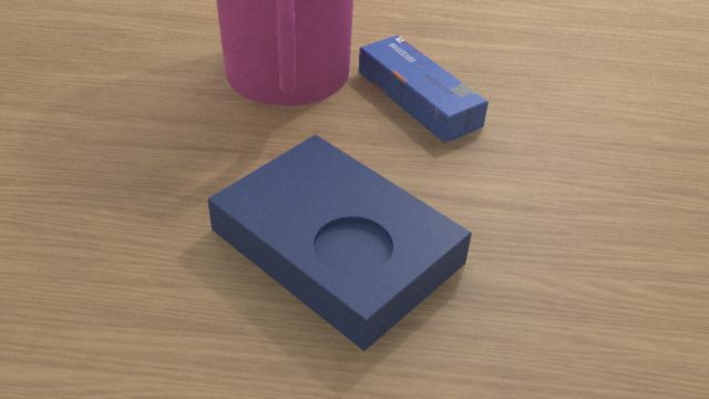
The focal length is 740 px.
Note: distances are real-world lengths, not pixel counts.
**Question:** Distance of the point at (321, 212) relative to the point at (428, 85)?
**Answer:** Approximately 0.141 meters

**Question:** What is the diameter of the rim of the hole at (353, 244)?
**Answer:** Approximately 0.040 meters

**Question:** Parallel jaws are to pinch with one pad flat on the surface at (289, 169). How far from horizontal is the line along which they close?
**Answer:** Approximately 90 degrees

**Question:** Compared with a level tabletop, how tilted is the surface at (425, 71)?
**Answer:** Approximately 0 degrees

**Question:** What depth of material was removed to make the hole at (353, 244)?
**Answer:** Approximately 0.005 meters

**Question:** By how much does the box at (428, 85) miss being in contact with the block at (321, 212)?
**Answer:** Approximately 0.073 meters

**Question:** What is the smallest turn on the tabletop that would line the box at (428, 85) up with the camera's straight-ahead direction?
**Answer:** Approximately 37 degrees

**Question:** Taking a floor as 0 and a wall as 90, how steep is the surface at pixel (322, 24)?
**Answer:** Approximately 89 degrees

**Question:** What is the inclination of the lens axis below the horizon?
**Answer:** Approximately 43 degrees

